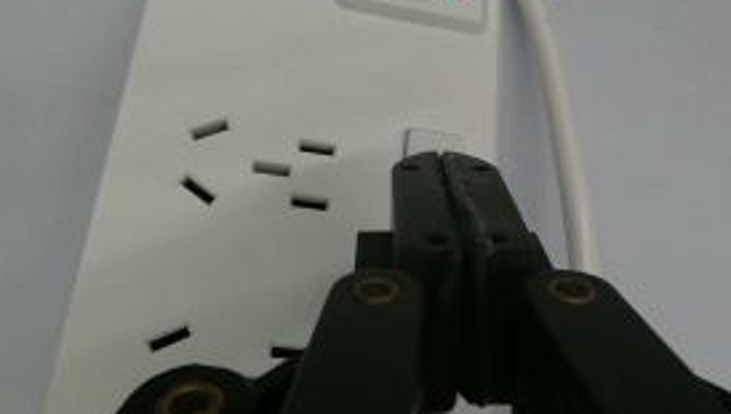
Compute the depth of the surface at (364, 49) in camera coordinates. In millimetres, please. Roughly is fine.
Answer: 138
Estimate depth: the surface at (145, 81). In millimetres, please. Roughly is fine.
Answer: 128
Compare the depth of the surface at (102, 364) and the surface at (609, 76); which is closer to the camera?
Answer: surface at (102, 364)
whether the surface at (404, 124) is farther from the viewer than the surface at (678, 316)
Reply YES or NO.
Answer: NO.
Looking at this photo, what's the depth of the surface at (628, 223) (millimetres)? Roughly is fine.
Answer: 165
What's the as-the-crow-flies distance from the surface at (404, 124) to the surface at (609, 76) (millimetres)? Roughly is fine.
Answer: 83
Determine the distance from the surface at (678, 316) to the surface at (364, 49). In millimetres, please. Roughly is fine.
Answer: 115
